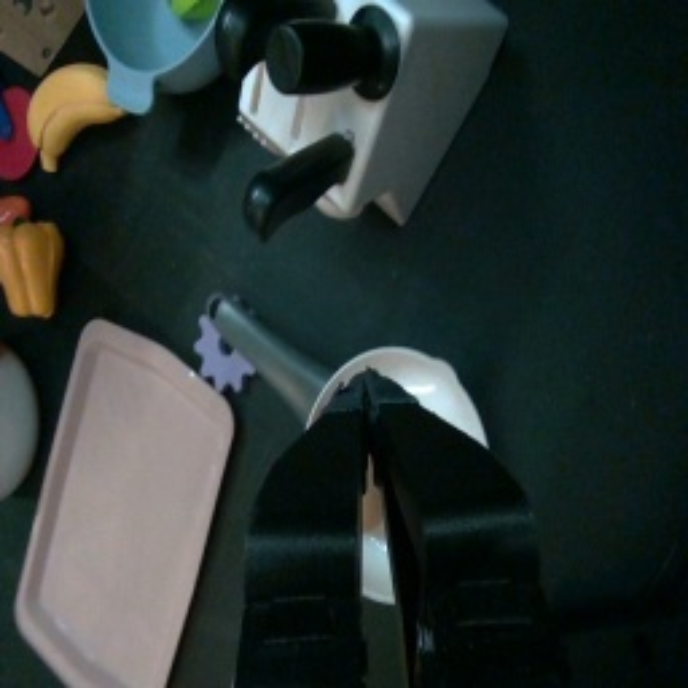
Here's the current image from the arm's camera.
(1) How far from the camera would you say pixel <22, 245> is?
A: 16.0cm B: 32.8cm
Solution: B
(2) Depth reading at pixel <165, 210>?
A: 145.3cm B: 69.6cm C: 33.4cm D: 16.0cm
Solution: C
(3) What's the front-to-back distance from pixel <471, 485> to pixel <189, 627>, relative to the camera?
A: 160.2cm B: 85.3cm C: 24.2cm D: 45.5cm
Solution: C
(4) What's the camera's distance to pixel <65, 291>?
A: 57.9cm B: 36.2cm
Solution: B
